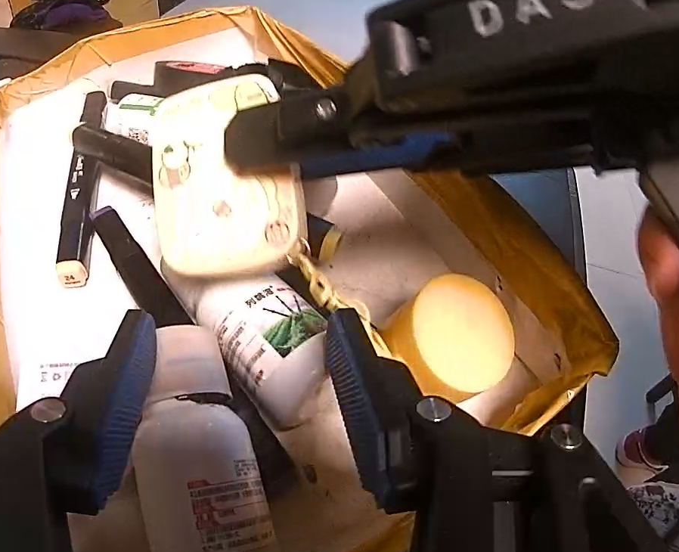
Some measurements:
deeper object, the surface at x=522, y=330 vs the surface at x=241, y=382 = the surface at x=522, y=330
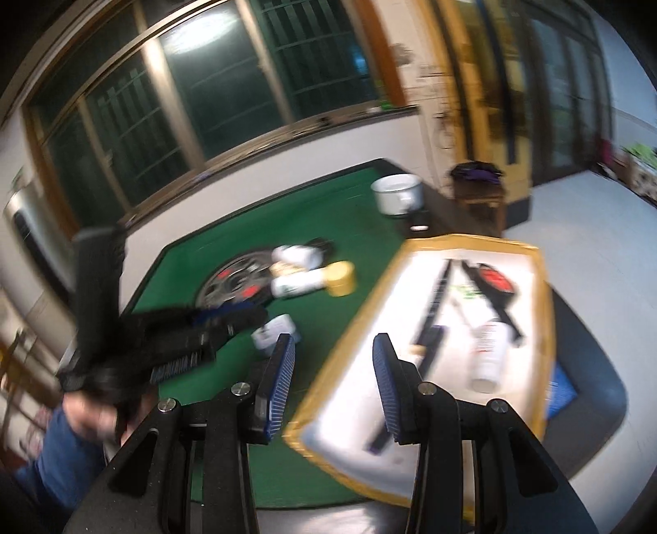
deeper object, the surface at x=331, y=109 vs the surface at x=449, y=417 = the surface at x=331, y=109
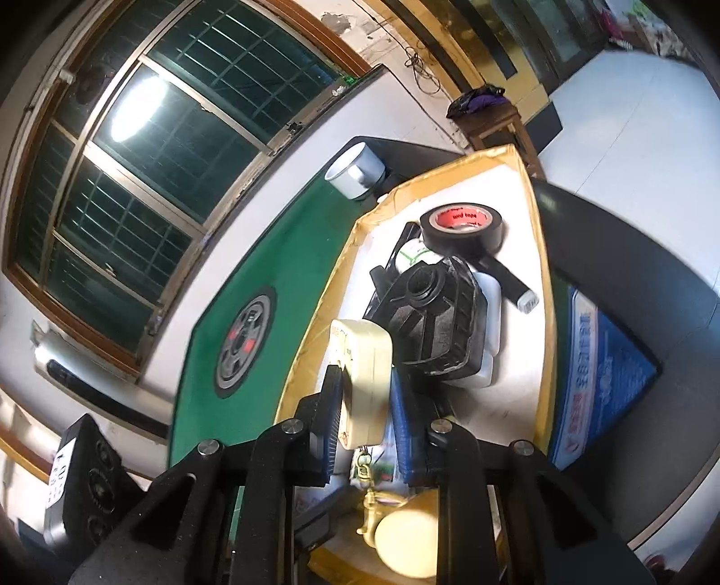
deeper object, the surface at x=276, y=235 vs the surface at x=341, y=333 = the surface at x=276, y=235
